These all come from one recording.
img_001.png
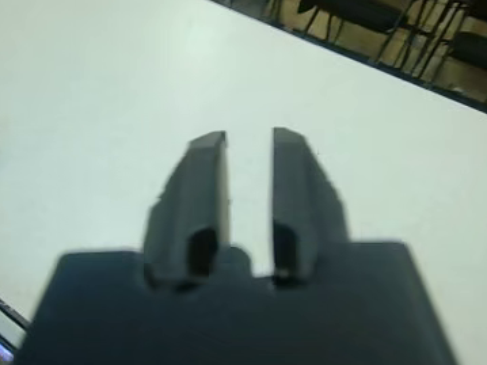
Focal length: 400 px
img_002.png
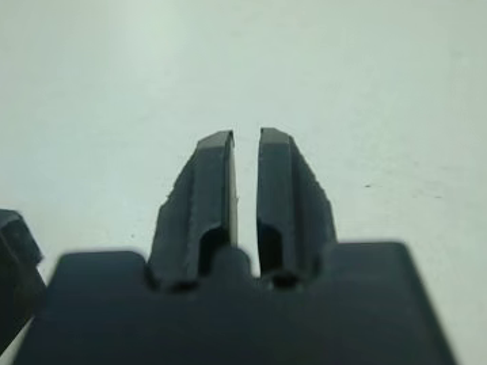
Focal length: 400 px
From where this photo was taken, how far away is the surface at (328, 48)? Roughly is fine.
Roughly 369mm.

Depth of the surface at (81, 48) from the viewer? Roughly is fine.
It's roughly 374mm from the lens.

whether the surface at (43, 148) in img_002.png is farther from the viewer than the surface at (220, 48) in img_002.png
Nope

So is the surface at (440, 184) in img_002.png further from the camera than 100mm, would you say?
Yep

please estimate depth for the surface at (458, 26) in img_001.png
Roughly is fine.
About 2124mm from the camera.

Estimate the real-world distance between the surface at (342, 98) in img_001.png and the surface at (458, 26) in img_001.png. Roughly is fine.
The distance is about 2093mm.

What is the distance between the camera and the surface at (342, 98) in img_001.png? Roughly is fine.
Depth: 470mm.

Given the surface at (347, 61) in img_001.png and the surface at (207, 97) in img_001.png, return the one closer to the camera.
That would be the surface at (207, 97) in img_001.png.

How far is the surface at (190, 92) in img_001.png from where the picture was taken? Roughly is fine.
It's about 407mm away.

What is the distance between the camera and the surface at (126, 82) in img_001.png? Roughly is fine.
Maybe 399mm.

